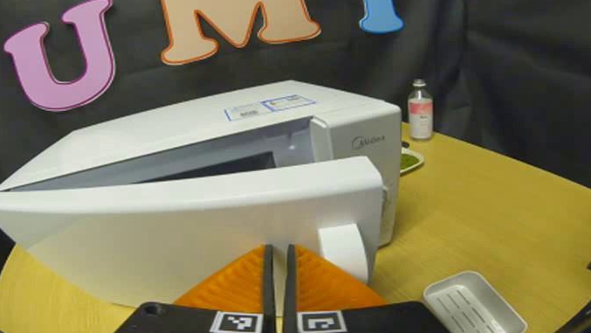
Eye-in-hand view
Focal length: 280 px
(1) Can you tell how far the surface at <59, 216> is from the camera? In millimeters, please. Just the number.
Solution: 125
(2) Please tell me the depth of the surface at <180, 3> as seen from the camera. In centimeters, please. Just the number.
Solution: 43.5
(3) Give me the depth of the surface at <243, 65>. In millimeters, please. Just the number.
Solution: 548
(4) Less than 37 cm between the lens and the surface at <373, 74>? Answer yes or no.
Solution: No.
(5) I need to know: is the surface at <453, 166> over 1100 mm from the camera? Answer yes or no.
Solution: No.
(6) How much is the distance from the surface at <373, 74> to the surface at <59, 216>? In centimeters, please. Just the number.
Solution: 71.9
